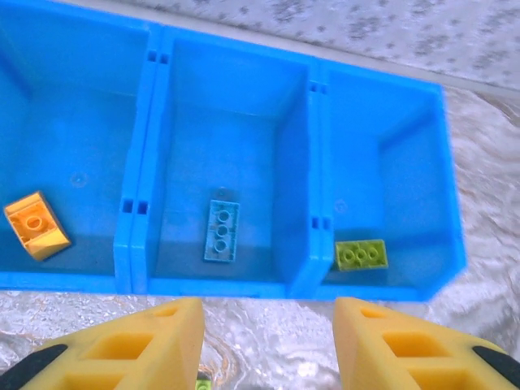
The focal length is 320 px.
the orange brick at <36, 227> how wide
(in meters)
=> Approximately 0.036 meters
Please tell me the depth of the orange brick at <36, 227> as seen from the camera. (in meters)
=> Approximately 0.297 meters
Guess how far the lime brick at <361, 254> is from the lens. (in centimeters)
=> Approximately 37.7 centimeters
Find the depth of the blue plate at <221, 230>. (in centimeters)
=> Approximately 34.6 centimeters
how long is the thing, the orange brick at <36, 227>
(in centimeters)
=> Approximately 6.1 centimeters
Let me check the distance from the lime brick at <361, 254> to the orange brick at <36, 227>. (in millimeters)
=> Approximately 342 millimeters
